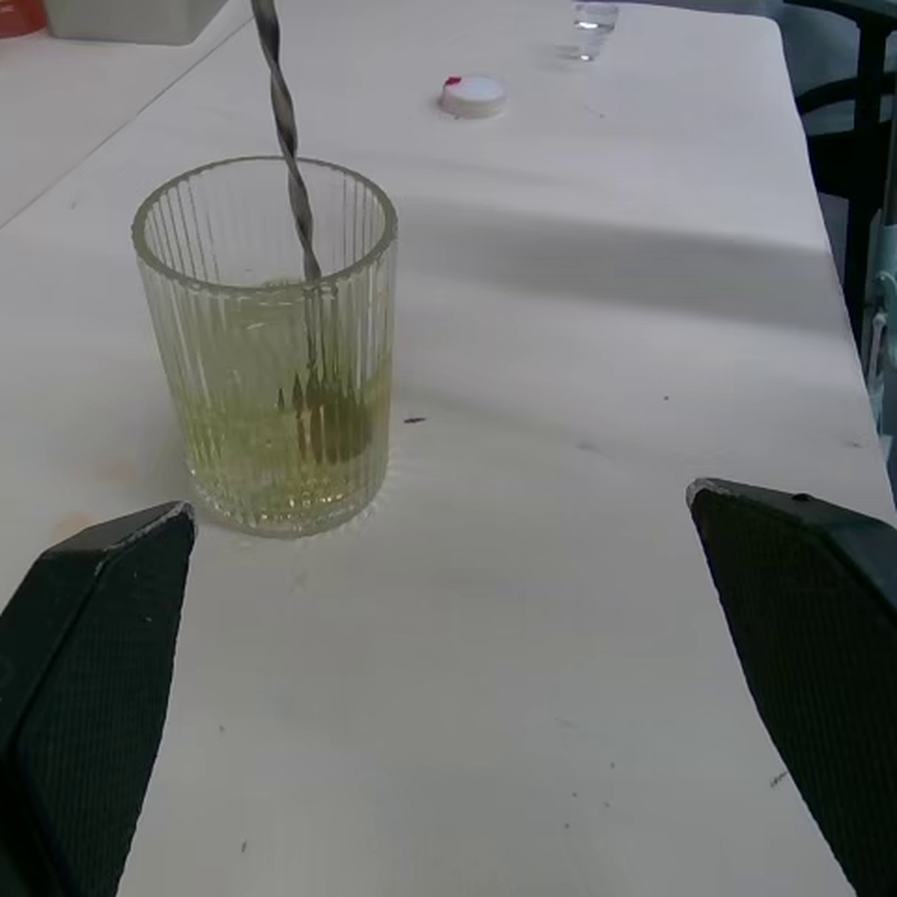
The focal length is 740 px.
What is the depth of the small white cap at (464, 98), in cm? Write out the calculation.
Actual span ≈ 4.0 cm
Edges: (440, 98), (505, 98)
Span in pixels = 505 - 440 = 65 px
Depth = focal length * actual span / span in pixels = 740 * 4.0 / 65 = 45.5 cm
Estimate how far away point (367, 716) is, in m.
0.20
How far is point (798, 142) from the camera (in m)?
0.43
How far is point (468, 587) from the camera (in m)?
0.23
